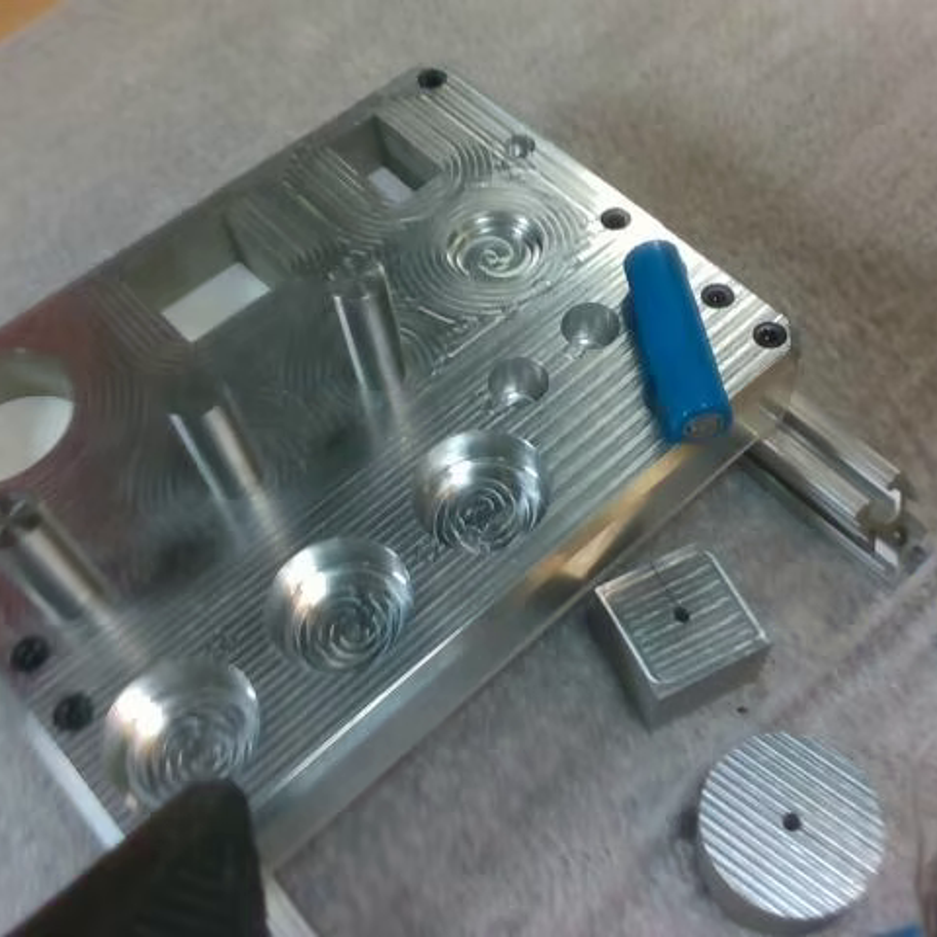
I need the width of the small square aluminium block at (680, 629). (Unit: centimetres) A rough figure will do. -> 4
What's the distance from my viewpoint to the round ribbed aluminium disc at (791, 826)? (Unit: centimetres) A rough figure will do. -> 32
What is the Euclidean distance between the round ribbed aluminium disc at (791, 826) and the machined aluminium fixture plate at (391, 449)? (Unit: centimetres) A rough figure will do. -> 16
What's the camera's distance to the small square aluminium block at (680, 629)? (Unit: centimetres) A rough figure will do. -> 35
